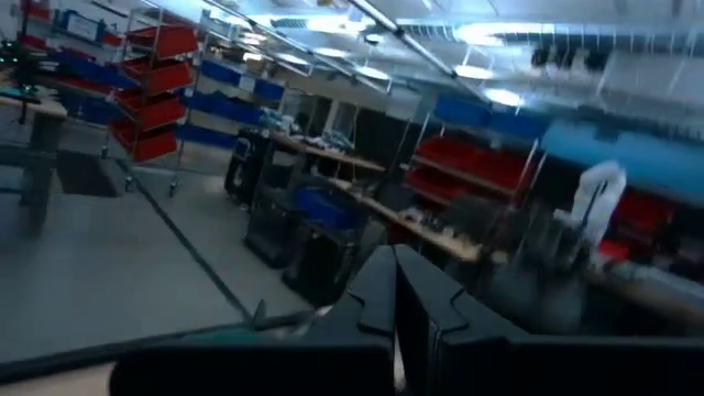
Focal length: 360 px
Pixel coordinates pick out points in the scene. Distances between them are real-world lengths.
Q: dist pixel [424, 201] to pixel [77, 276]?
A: About 266.0 centimeters, straight-line.
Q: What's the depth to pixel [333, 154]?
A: It's roughly 368.4 centimeters from the lens.
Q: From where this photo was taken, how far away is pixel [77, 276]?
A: Looks like 202.9 centimeters.
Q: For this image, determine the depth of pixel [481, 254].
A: It's roughly 254.3 centimeters from the lens.
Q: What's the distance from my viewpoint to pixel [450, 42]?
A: Depth: 393.8 centimeters.
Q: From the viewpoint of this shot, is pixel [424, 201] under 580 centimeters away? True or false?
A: True
